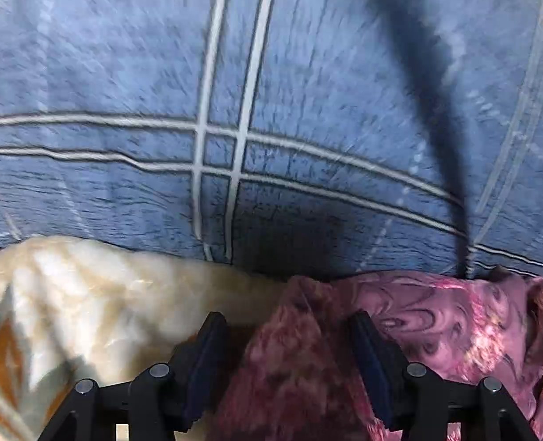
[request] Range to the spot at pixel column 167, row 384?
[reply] ~68 mm
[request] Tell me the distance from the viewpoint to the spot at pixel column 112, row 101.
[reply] ~90 mm
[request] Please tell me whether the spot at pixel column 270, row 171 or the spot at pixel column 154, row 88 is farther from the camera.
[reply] the spot at pixel column 270, row 171
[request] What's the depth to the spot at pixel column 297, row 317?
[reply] ~107 mm
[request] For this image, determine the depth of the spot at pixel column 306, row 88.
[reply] ~95 mm
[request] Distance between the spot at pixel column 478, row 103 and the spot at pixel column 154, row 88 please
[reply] ~139 mm
